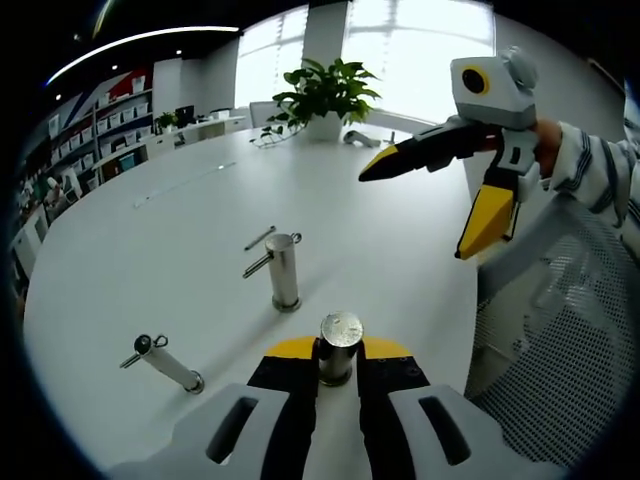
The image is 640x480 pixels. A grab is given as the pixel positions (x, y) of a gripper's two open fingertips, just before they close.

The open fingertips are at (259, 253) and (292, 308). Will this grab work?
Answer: Yes

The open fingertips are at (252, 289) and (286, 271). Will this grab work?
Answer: No

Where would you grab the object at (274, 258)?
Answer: [[257, 256], [308, 298]]

